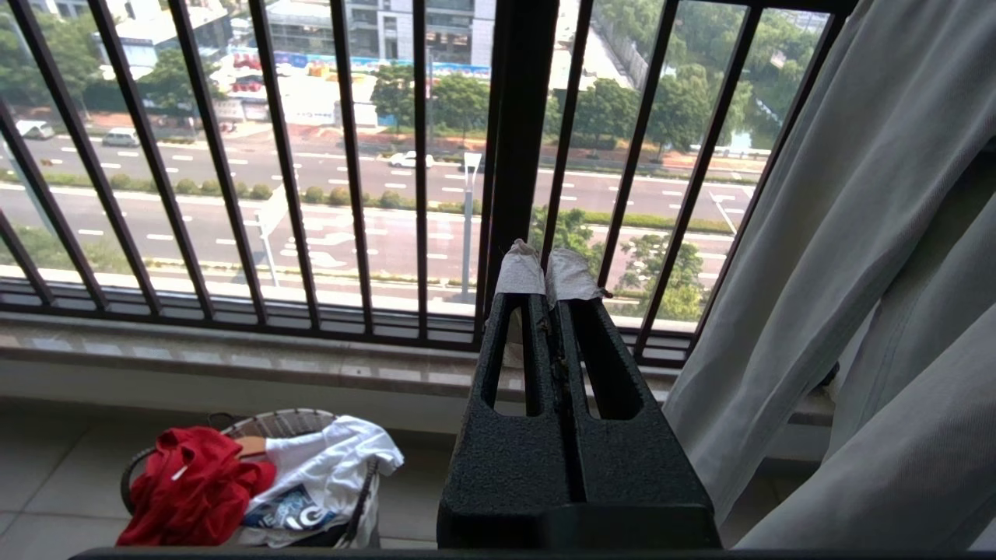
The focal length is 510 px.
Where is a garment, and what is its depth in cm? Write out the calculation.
Position in the image: (195, 485)
Edges: (142, 472), (235, 529)
Span in the image = sqrt((235 - 142)**2 + (529 - 472)**2) = 109 px
Actual span ~ 16.9 cm
Distance = focal length * actual span / span in the image = 510 * 16.9 / 109 = 79.1 cm
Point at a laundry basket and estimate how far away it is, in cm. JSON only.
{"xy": [268, 424], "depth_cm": 98.7}
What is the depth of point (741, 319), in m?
0.610
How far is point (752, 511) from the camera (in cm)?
125.1
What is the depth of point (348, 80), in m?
0.843
